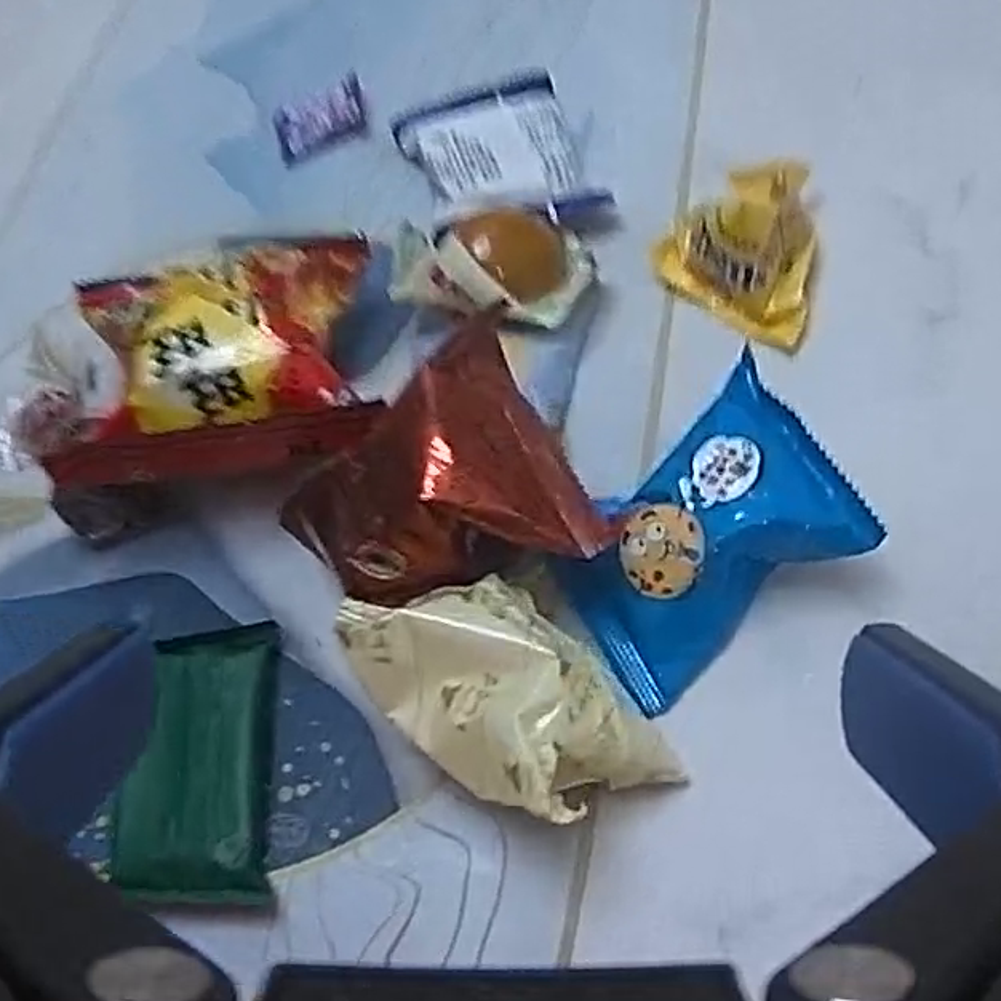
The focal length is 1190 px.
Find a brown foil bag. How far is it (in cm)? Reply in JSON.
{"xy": [453, 494], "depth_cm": 30.9}
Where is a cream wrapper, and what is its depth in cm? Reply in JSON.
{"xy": [509, 693], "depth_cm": 28.7}
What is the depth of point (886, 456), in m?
0.358
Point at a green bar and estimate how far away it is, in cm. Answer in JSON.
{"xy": [197, 766], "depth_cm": 32.7}
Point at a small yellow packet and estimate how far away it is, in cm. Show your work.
Position in the image: (737, 247)
Edge pixels: (714, 319), (803, 164)
Size in pixels = sqrt((803 - 714)^2 + (319 - 164)^2) = 179 px
Physical size ≈ 6.2 cm
Distance from the camera = focal length * physical size / size in pixels = 1190 * 6.2 / 179 = 41.2 cm
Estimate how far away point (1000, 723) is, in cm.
9.7
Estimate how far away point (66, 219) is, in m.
0.487
